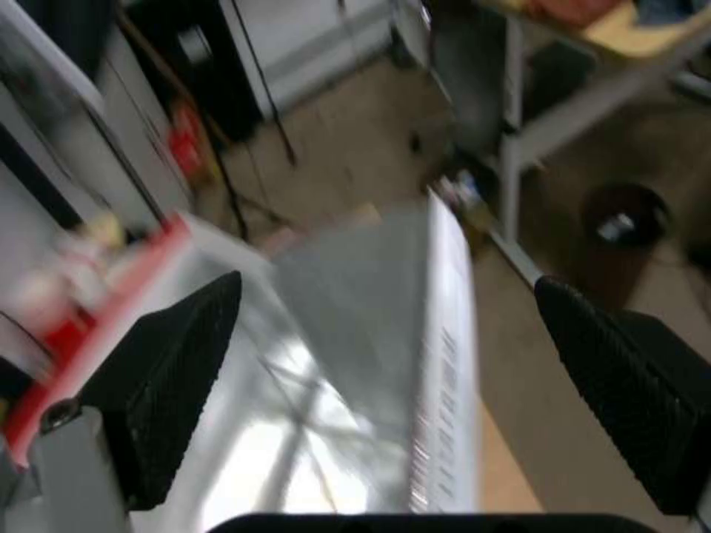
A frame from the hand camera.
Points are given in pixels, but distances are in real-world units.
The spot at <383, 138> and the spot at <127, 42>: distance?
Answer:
Around 1.48 metres.
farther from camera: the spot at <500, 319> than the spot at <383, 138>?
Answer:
No
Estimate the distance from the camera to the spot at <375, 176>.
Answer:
I'd estimate 2.05 metres.
